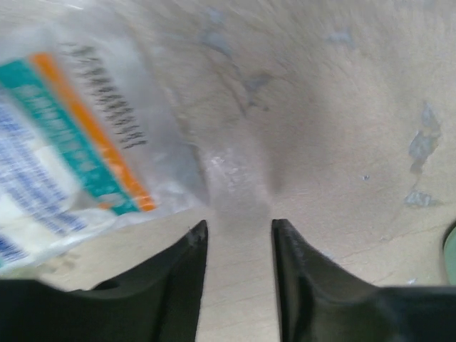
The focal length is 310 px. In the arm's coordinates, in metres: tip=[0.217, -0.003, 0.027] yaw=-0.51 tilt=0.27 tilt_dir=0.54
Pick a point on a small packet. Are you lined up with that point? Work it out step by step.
Small packet: at (75, 162)
Spot straight below the gripper: (242, 203)
Error right in the picture ≈ -0.070 m
Error up in the picture ≈ 0.035 m
Picture right, in the arm's axes = (cos(yaw), sin(yaw)) = (cos(-0.51), sin(-0.51)) = (0.873, -0.488)
Picture up, in the arm's axes = (-sin(yaw), cos(yaw)) = (0.488, 0.873)
Move = error right * picture right + error up * picture up = -0.070 * (0.873, -0.488) + 0.035 * (0.488, 0.873) = (-0.044, 0.065) m
New position = tip + move = (0.217, -0.003) + (-0.044, 0.065) = (0.173, 0.062) m
Distance to move = sqrt((-0.044)^2 + 0.065^2) = 0.078 m
Lined up (within 0.02 m)? 0.078 >= 0.02, so no
